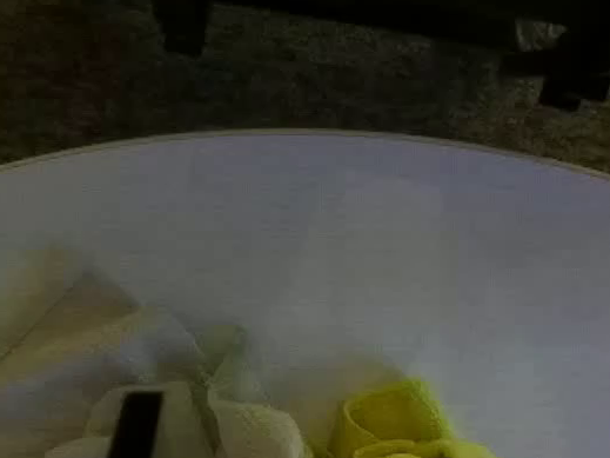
From where the picture was taken, the point at (361, 457) is about 50 centimetres away.
The estimated depth of the point at (31, 332) from the camera is 51 centimetres.
From the camera's viewpoint, the farther of the point at (314, 232) and the point at (111, 27) is the point at (111, 27).
Seen from the camera, the point at (470, 323) lies at a depth of 52 centimetres.
Seen from the camera, the point at (518, 317) lies at a depth of 52 centimetres.
The point at (576, 424) appears at a camera distance of 53 centimetres.
The distance separating the point at (314, 232) and the point at (470, 323) is roughly 11 centimetres.
The 3D distance between the point at (518, 317) and the point at (111, 27) comes to 86 centimetres.
